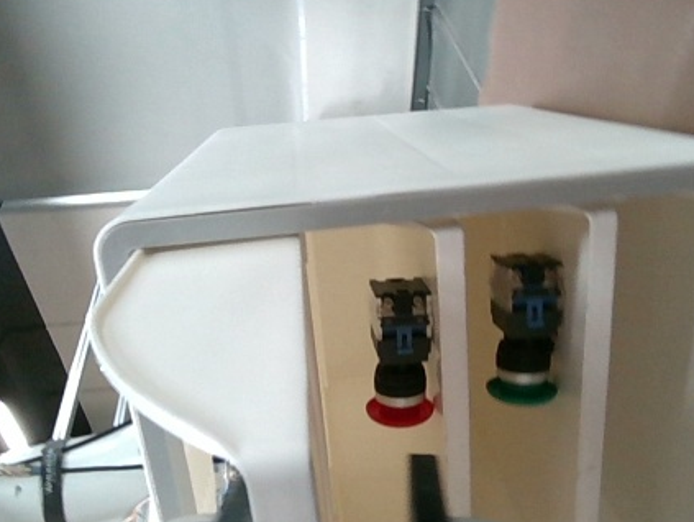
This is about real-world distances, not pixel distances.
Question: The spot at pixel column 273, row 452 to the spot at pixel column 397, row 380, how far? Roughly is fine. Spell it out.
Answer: Two hundred twenty-eight millimetres

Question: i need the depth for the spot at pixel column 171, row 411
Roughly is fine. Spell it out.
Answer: One hundred thirty-eight millimetres

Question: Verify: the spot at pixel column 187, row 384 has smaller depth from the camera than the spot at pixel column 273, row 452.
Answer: No

